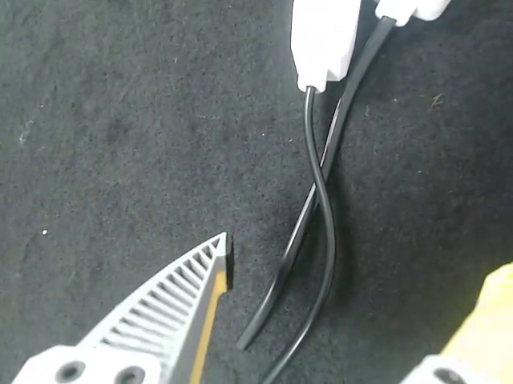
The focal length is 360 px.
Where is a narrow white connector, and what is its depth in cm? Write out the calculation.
Pixel: (325, 24)
Edge pixels: (291, 46), (353, 46)
Size in pixels = 353 − 291 = 62 px
Actual size ≈ 2.1 cm
Depth = focal length × actual size / size in pixels = 360 × 2.1 / 62 = 12.2 cm
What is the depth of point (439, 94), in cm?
13.3
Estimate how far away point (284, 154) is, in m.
0.148
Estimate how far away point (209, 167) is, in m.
0.157
